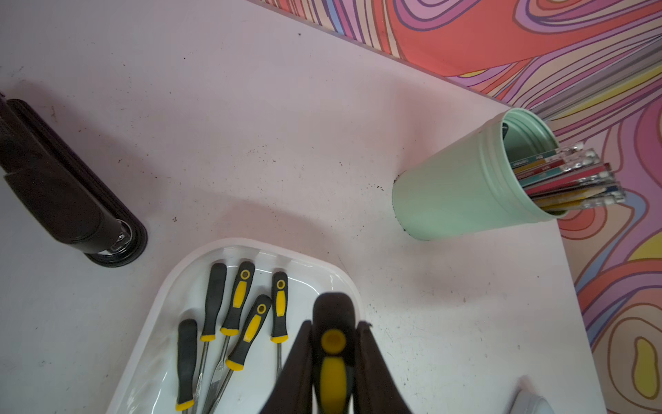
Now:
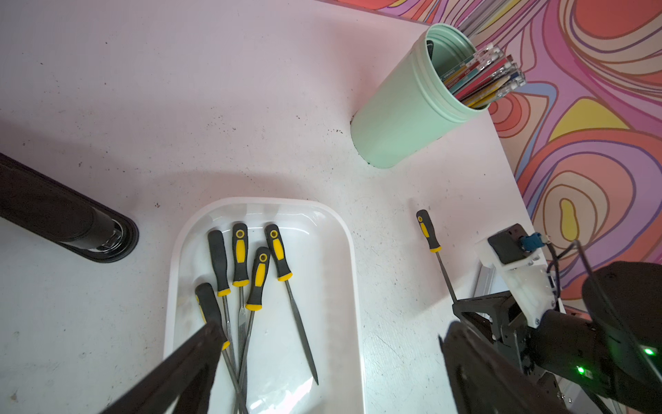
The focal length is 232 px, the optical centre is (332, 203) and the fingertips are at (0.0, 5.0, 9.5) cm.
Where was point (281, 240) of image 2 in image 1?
[287, 293]
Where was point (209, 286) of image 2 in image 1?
[195, 326]
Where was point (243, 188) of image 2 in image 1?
[264, 224]
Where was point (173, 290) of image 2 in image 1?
[151, 321]
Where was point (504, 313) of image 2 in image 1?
out of view
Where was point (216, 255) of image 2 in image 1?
[213, 292]
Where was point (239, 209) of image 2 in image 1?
[252, 248]
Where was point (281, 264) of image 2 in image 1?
[279, 321]
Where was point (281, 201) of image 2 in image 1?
[295, 256]
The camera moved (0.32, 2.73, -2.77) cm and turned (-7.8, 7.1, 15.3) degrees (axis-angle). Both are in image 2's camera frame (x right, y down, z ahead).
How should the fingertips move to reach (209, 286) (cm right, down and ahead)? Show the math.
Same point in image 1: (195, 326)
Lens distortion: small
Corrected for the turn = (195, 326) rotated by (7.8, -7.1, -15.3) degrees = (200, 330)
Shift in y = 330 - 286 = 44 px
Pixels from centre = 330 - 203 = 127 px
Depth = (focal length * move down - pixels from centre * move ahead) / shift = (232 * 2.73 - 127 * (-2.77)) / 44 = (633.36 - (-351.79)) / 44 = 985.15 / 44 = 22.4 cm
Right of the camera ~ -11.9 cm
Down from the camera ~ 7.5 cm
From the fingertips = (right, down, depth) - fingertips = (-11.9, 7.5, 22.4) - (0.0, 5.0, 9.5) = (-11.9, 2.5, 12.9) cm
Would closing now pinch that exact spot? no
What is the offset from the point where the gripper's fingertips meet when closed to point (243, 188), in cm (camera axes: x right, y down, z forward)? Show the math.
Same point in image 1: (264, 224)
Lens distortion: small, but non-square pixels can throw off triangulation
Depth ~ 27.9 cm
Right of the camera = (x - centre x) * depth / focal length = (243 - 332) * 27.9 / 232 = -10.7 cm
Down from the camera = (y - centre y) * depth / focal length = (188 - 203) * 27.9 / 232 = -1.8 cm
From the fingertips = (right, down, depth) - fingertips = (-10.7, -1.8, 27.9) - (0.0, 5.0, 9.5) = (-10.7, -6.8, 18.4) cm
Would closing now pinch that exact spot? no
